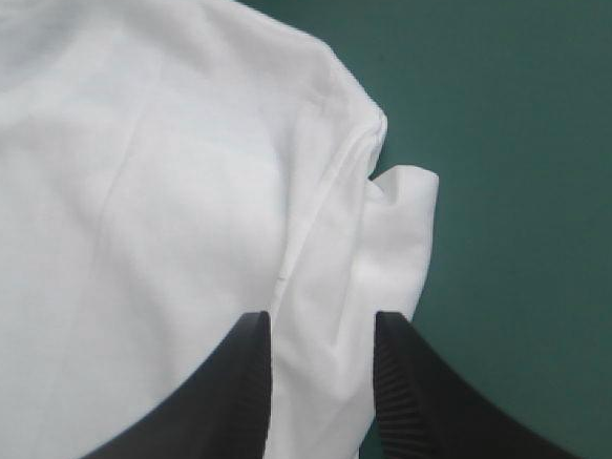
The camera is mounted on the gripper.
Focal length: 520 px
The camera sees the spot at (x=136, y=359) at a depth of 25.4 cm.
In this image, the depth of the spot at (x=115, y=152) is roughly 28.1 cm.
The spot at (x=265, y=439) appears at a camera distance of 11.3 cm.
In this image, the depth of the spot at (x=22, y=203) is roughly 28.2 cm.
In terms of distance to the camera, between the spot at (x=410, y=438) and the spot at (x=269, y=366) the larger belongs to the spot at (x=269, y=366).
From where the picture was taken, the spot at (x=30, y=84) is about 29.9 cm away.
